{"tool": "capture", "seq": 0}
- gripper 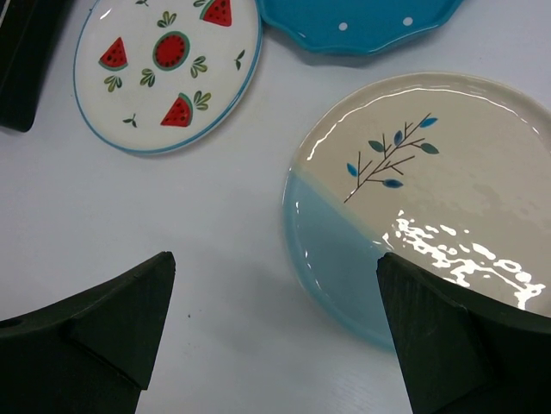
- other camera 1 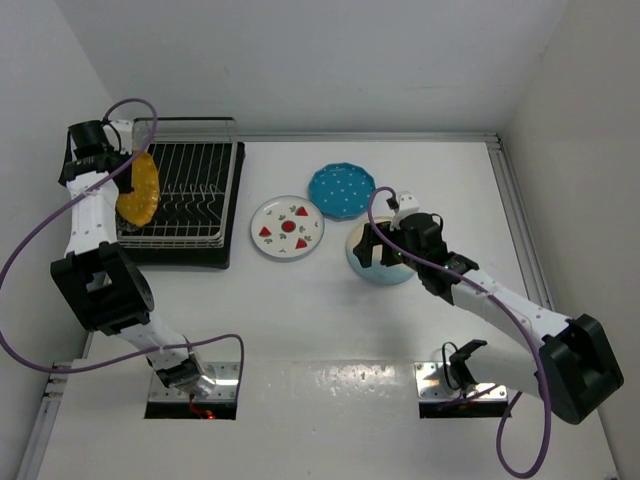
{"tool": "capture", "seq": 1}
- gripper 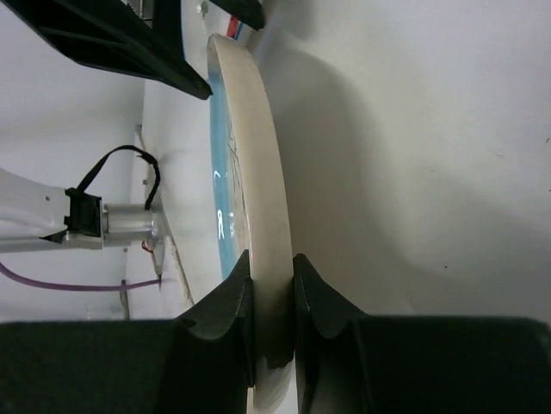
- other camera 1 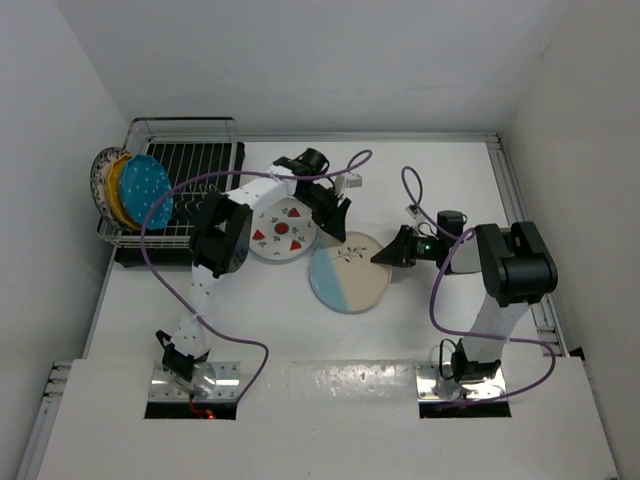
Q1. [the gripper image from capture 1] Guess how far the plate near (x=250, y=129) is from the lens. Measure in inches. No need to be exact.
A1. Maybe 5 inches.

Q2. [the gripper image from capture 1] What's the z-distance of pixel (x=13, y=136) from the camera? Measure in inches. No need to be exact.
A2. The camera is 29 inches from pixel (x=13, y=136).

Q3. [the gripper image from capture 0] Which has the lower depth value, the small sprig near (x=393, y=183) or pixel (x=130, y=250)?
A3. The closer one is the small sprig near (x=393, y=183).

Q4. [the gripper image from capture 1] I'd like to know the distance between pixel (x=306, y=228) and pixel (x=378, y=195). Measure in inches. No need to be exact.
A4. Best guess: 2 inches.

